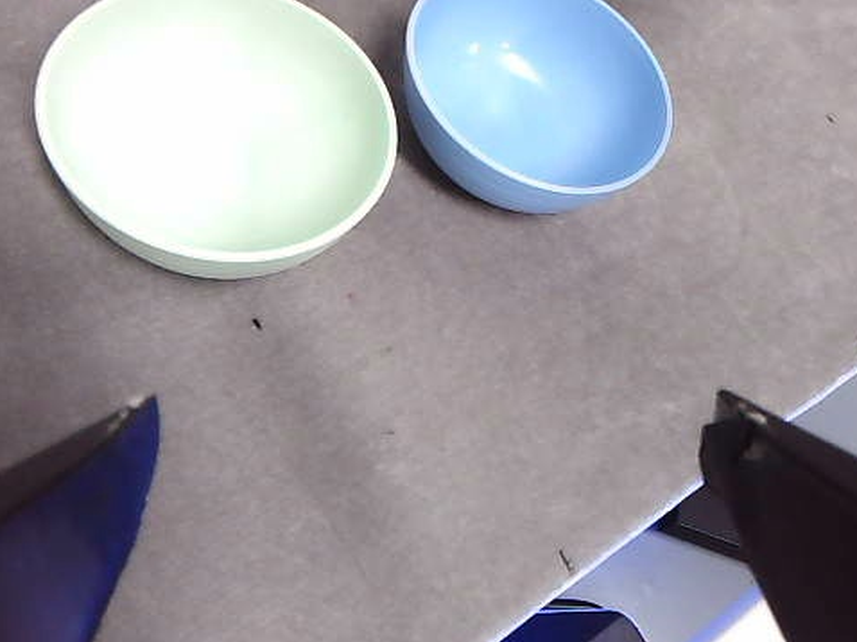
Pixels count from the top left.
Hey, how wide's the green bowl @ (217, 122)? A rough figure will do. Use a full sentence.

The width across the green bowl @ (217, 122) works out to 14 centimeters.

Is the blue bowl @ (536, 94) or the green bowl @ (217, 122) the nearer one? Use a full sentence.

Of the two, the blue bowl @ (536, 94) and the green bowl @ (217, 122), the one nearest the camera is the green bowl.

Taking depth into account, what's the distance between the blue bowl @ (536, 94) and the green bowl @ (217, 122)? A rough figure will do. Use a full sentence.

Going straight from the blue bowl @ (536, 94) to the green bowl @ (217, 122) covers 17 centimeters.

